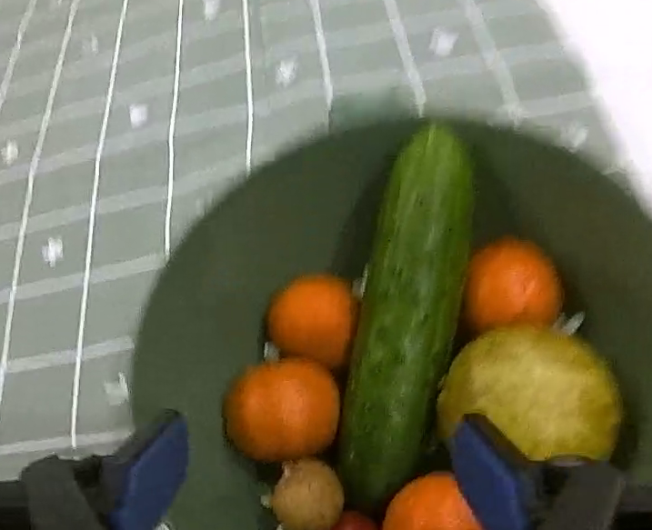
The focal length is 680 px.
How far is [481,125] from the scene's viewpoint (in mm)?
256

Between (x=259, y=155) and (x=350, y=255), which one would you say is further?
(x=259, y=155)

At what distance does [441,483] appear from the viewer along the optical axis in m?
0.230

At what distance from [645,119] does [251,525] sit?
28.7 centimetres

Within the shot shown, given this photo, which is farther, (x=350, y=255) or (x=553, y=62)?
(x=553, y=62)

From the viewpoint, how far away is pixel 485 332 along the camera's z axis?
25.7 cm

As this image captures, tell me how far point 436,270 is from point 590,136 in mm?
153

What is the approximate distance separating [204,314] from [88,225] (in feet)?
0.492

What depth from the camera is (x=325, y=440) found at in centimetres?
25.5

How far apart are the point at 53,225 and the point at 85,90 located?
0.384 feet

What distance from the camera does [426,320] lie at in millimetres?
247

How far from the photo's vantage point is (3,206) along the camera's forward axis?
1.319 ft

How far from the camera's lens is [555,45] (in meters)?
0.381

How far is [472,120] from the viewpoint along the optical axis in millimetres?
256

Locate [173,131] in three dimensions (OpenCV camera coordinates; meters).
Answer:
(-0.093, -0.081, 0.403)

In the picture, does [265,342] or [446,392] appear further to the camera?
[265,342]

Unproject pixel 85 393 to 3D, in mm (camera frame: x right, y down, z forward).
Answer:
(-119, 63, 319)
